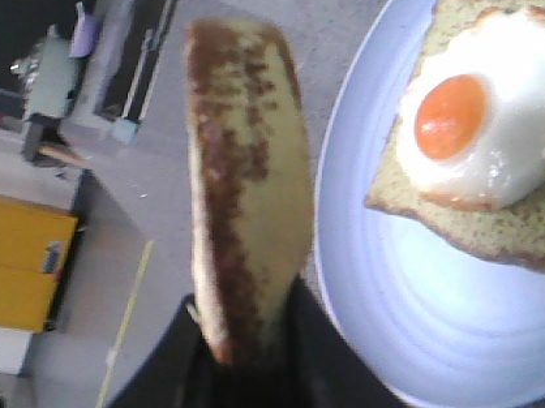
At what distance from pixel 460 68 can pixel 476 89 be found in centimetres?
1.9

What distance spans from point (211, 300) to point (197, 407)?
0.019 m

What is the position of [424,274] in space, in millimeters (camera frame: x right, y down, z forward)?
(73, 33, 316)

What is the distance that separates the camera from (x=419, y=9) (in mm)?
344

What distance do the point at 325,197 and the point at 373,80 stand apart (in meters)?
0.073

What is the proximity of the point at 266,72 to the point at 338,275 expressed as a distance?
0.251 metres

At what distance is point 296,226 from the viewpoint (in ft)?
0.331

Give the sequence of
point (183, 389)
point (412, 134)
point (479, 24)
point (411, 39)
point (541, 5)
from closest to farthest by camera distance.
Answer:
point (183, 389) < point (541, 5) < point (479, 24) < point (412, 134) < point (411, 39)

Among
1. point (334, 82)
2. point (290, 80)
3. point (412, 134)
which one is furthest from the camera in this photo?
point (334, 82)

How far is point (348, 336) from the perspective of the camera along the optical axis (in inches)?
12.44

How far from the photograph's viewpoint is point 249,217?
9.6 centimetres

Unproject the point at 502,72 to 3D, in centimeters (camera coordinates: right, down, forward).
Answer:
(9.0, -5.2, 25.5)

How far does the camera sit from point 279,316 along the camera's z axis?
0.327 ft

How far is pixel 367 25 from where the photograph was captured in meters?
0.433

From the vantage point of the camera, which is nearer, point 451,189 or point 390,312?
point 451,189

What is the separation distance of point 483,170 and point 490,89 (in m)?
0.033

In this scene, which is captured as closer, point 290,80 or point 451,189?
point 290,80

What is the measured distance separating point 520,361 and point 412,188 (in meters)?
0.089

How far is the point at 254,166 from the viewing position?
9.7 cm

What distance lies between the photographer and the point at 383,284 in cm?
33.4

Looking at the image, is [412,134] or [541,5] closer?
[541,5]

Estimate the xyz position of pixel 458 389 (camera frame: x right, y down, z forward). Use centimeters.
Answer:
(7.2, 7.1, 26.0)

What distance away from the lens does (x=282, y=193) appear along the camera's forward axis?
0.099 metres
